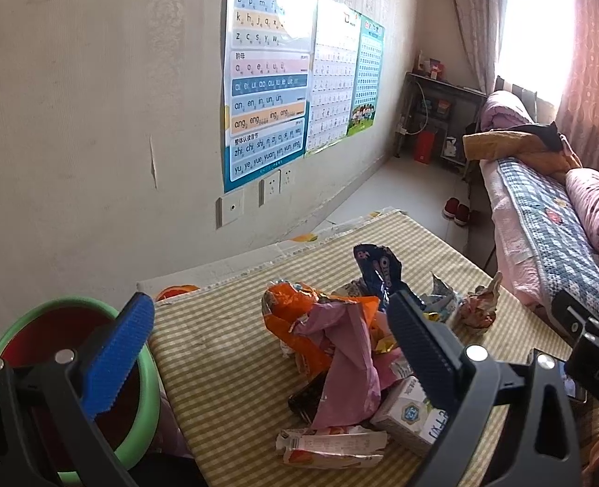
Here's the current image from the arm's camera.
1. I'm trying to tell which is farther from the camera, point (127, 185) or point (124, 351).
point (127, 185)
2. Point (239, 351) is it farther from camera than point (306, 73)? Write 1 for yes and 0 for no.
0
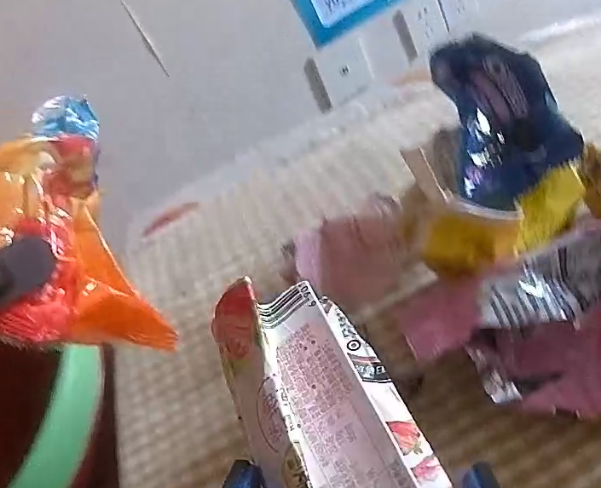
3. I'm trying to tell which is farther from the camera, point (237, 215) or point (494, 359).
point (237, 215)
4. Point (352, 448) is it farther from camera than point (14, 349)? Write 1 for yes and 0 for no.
0
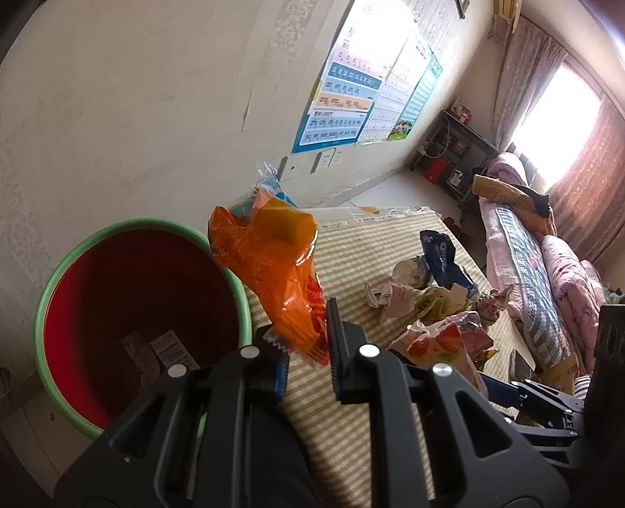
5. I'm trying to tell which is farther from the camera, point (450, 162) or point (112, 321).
point (450, 162)
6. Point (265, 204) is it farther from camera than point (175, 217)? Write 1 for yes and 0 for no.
0
